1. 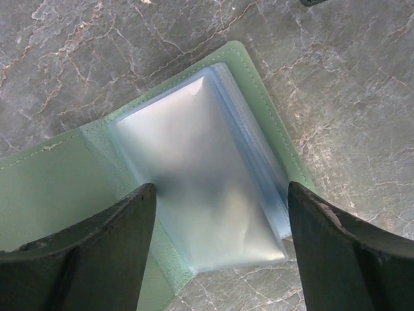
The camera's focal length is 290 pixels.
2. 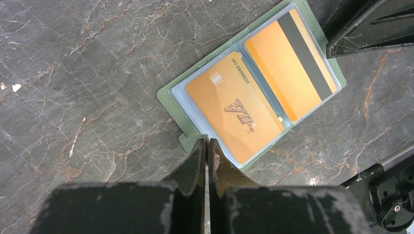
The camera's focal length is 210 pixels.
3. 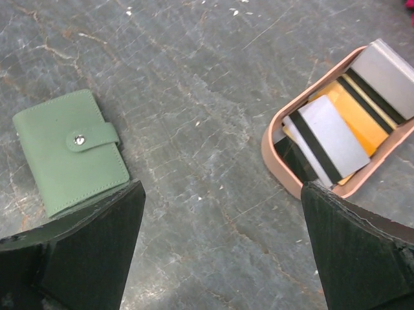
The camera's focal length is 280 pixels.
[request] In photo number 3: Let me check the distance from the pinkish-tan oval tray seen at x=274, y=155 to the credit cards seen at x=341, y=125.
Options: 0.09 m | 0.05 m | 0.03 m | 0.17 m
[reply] 0.09 m
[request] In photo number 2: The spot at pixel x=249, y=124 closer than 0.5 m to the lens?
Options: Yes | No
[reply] Yes
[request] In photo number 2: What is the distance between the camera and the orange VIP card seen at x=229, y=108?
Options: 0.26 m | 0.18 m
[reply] 0.18 m
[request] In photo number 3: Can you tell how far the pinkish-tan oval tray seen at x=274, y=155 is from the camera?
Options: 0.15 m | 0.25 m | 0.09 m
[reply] 0.25 m
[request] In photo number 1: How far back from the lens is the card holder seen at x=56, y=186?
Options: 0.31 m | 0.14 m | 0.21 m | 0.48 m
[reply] 0.14 m
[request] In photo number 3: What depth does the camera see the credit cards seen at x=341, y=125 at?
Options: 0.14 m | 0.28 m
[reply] 0.28 m
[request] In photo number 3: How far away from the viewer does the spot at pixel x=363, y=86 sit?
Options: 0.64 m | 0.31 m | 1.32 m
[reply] 0.31 m
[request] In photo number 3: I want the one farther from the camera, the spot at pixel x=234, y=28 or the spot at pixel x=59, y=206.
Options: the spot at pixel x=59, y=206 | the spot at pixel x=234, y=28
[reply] the spot at pixel x=234, y=28
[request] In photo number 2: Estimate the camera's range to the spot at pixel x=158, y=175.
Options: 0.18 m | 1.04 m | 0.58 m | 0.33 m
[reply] 0.18 m
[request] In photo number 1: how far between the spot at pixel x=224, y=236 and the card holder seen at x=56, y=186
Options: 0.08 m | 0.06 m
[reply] 0.08 m
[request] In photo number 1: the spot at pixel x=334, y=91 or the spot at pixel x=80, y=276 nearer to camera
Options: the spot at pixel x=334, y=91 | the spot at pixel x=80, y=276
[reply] the spot at pixel x=80, y=276
